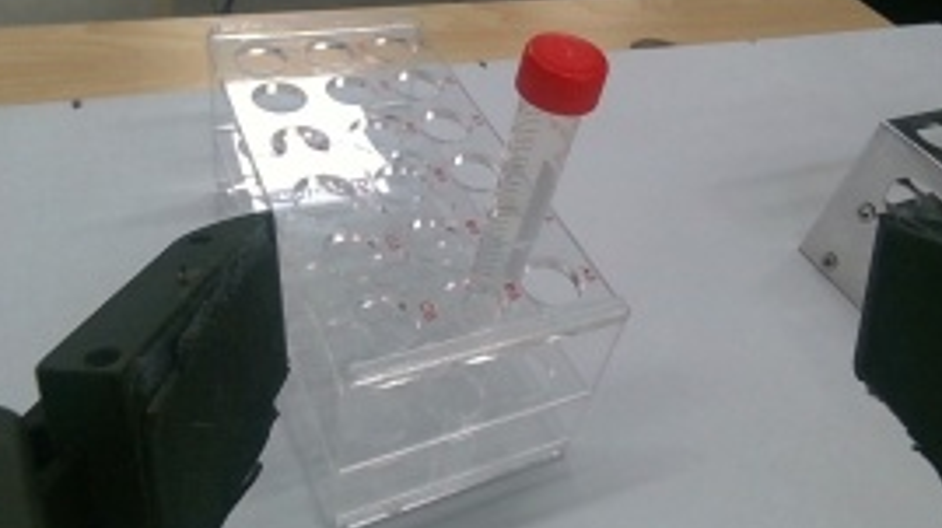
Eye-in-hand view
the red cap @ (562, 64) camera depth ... 177mm
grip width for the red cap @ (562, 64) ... 19mm
